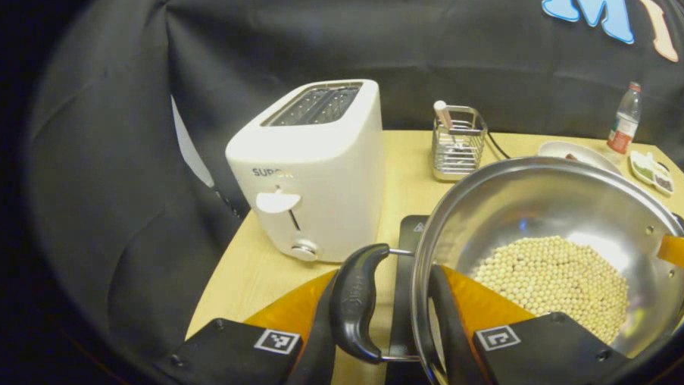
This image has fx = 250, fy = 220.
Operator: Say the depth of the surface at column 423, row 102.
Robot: approximately 17.9 inches
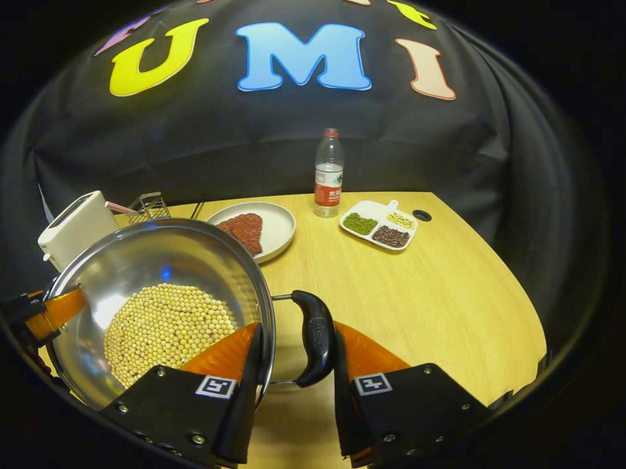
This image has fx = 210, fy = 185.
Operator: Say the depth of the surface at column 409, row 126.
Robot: approximately 18.3 inches
